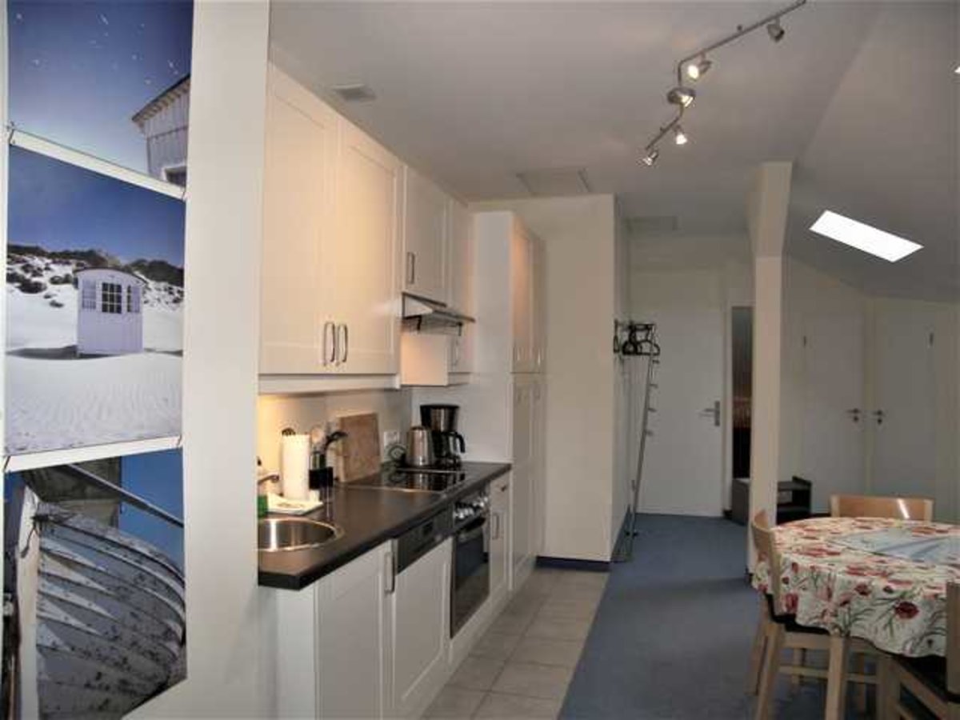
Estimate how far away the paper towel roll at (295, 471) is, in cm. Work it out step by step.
Endpoints: (295, 432), (293, 500)
Real span ≈ 27.4 cm
Apparent span = √((295 - 293)² + (500 - 432)²) = 68 px
Focal length ≈ 670 px
Depth = focal length × real span / apparent span = 670 × 27.4 / 68 = 270.0 cm
